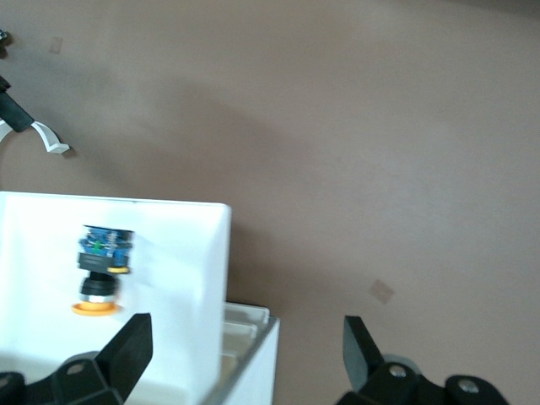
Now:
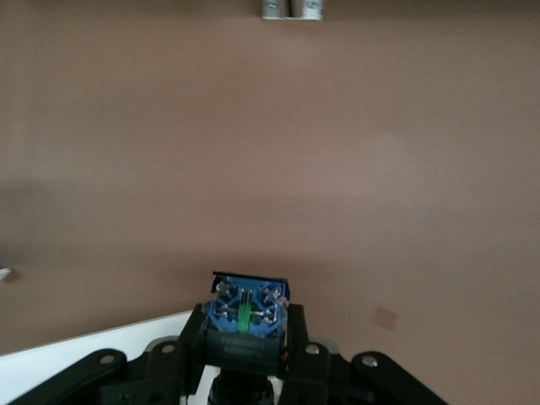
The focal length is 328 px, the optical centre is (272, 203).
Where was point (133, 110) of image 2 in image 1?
[214, 35]
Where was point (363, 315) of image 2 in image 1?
[363, 281]
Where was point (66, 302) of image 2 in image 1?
[107, 188]
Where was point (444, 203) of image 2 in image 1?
[476, 204]
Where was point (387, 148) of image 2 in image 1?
[439, 135]
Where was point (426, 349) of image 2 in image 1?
[411, 331]
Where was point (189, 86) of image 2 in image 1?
[271, 25]
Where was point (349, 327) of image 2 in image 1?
[346, 289]
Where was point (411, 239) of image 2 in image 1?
[432, 227]
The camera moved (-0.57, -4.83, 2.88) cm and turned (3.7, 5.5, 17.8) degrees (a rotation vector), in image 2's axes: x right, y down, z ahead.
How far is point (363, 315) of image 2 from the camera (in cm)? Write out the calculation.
Match in image 1: (363, 281)
Lens distortion: small
Corrected for the turn = (363, 281) rotated by (-3.7, -5.5, -17.8) degrees = (354, 275)
Disparity in y = 275 - 315 = -40 px
Pixels from centre = 275 - 203 = 72 px
Depth = (focal length · move down - pixels from centre · move ahead) / disparity = (328 · (-4.83) - 72 · 2.88) / (-40) = (-1584.24 - 207.36) / (-40) = -1791.6 / (-40) = 44.8 cm
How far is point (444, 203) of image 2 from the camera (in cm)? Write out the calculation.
Match in image 1: (476, 204)
Lens distortion: small
Corrected for the turn = (476, 204) rotated by (-3.7, -5.5, -17.8) degrees = (429, 170)
Disparity in y = 170 - 203 = -33 px
Pixels from centre = 170 - 203 = -33 px
Depth = (focal length · move down - pixels from centre · move ahead) / disparity = (328 · (-4.83) - (-33) · 2.88) / (-33) = (-1584.24 - (-95.04)) / (-33) = -1489.2 / (-33) = 45.1 cm
